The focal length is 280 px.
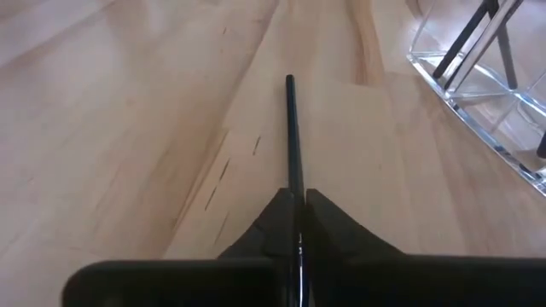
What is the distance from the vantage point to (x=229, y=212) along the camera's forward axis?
0.133 m

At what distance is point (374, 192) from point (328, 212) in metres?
0.078

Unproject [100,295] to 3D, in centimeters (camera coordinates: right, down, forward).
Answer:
(-2.2, 1.8, 3.5)

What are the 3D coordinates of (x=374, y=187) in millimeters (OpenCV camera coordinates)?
(58, 18, 153)

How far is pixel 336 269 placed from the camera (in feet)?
0.213

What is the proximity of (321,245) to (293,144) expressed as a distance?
9.2 centimetres

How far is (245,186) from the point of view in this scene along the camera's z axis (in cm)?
14.4

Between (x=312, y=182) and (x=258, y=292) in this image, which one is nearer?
(x=258, y=292)

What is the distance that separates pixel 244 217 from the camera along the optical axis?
0.132 m

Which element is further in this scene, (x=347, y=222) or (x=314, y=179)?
(x=314, y=179)

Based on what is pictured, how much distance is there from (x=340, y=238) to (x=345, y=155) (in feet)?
0.337

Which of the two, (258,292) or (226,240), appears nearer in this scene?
(258,292)

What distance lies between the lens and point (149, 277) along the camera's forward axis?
0.034 metres

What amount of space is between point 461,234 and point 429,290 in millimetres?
130

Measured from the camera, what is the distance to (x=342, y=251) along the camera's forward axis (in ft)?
0.205

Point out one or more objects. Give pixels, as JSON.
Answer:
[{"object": "clear plastic container", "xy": [478, 95]}]

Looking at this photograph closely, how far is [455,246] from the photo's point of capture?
134 mm

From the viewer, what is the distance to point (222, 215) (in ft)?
0.432
